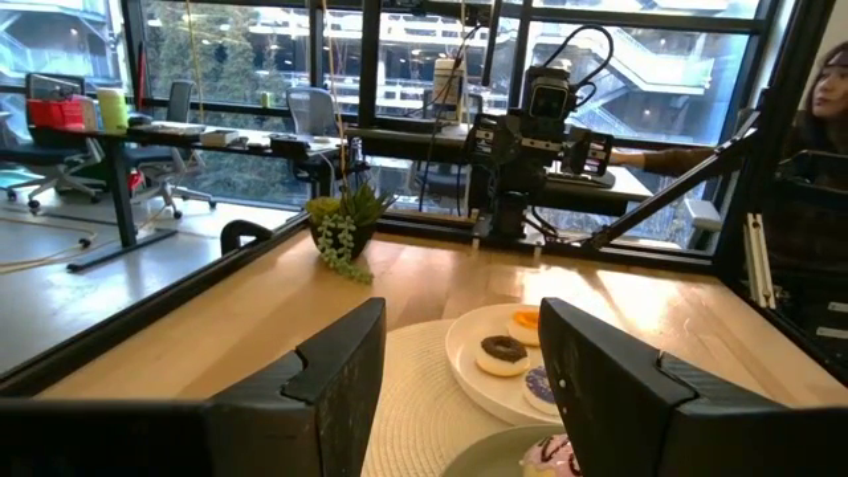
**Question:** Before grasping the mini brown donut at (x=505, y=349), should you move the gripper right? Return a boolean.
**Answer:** true

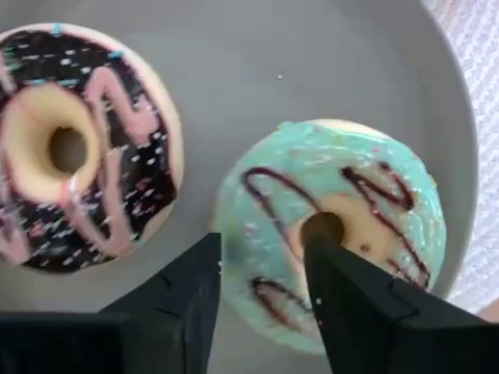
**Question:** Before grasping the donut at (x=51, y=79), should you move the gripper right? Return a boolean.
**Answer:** false

